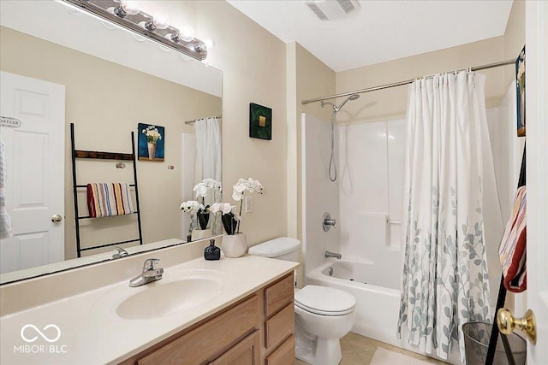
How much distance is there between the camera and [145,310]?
1229 mm

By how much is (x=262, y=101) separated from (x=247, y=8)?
0.64 meters

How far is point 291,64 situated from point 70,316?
2312 mm

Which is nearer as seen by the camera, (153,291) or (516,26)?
(153,291)

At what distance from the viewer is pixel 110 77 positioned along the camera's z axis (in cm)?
133

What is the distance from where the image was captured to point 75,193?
4.04 ft

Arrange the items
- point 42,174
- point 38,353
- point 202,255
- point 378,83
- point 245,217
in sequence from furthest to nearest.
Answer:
point 378,83
point 245,217
point 202,255
point 42,174
point 38,353

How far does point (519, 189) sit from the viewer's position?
3.54ft

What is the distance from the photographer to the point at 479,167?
1897 millimetres

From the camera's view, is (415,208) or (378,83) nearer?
(415,208)

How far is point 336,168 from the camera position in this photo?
125 inches

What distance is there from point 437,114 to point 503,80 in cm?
90

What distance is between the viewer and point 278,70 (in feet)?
8.05

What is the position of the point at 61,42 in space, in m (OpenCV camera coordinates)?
(-0.88, -0.58, 1.18)

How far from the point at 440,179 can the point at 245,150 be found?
1380 mm

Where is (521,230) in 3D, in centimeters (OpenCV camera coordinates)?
(71, 14, 83)

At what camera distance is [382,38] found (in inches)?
97.3

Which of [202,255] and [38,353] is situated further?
[202,255]

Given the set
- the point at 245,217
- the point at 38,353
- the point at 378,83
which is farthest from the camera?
the point at 378,83

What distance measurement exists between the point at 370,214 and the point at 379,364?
140cm

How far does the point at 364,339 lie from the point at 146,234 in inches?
74.6

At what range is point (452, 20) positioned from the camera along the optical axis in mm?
2186

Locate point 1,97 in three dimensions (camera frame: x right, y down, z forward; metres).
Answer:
(-0.97, -0.30, 1.02)
